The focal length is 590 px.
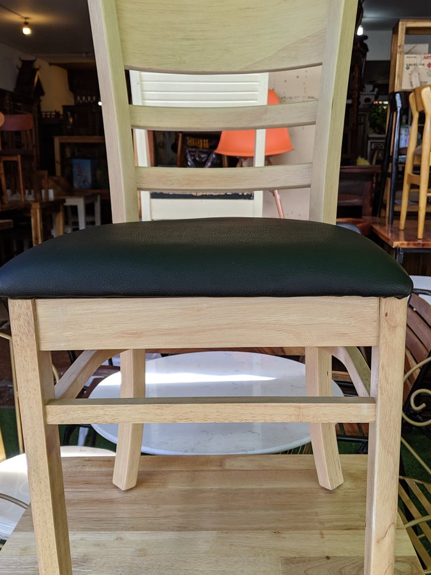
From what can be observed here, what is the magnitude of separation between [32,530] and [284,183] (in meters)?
0.73

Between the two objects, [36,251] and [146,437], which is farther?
[146,437]

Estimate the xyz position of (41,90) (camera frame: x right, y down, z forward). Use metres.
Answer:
(-2.92, -3.31, 9.96)

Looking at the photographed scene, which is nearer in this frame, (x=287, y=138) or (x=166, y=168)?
(x=166, y=168)

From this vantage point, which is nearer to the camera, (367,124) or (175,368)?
(175,368)

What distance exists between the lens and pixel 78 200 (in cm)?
725

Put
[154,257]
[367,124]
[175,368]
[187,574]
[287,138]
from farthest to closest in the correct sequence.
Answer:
[367,124], [287,138], [175,368], [187,574], [154,257]

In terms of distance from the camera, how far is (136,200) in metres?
1.01

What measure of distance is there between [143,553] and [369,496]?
0.42 meters

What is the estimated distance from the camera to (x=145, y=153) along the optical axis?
2.22 meters

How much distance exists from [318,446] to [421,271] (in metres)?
3.22

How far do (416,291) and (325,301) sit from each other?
1400mm

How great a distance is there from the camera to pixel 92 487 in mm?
1104

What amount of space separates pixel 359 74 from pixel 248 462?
5.88 m

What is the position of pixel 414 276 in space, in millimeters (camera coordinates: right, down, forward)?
(966, -51, 2828)

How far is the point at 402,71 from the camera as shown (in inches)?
162

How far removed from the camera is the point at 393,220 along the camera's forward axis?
3980 millimetres

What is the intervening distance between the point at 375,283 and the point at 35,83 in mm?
10169

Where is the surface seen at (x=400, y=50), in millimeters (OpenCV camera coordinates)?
(1274, -1631, 4031)

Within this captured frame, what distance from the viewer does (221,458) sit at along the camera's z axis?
1.19 metres

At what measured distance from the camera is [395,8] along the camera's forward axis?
736 centimetres

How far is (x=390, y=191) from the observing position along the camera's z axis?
3.62 metres

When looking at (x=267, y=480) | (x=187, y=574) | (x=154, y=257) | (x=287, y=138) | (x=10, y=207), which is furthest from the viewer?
(x=10, y=207)
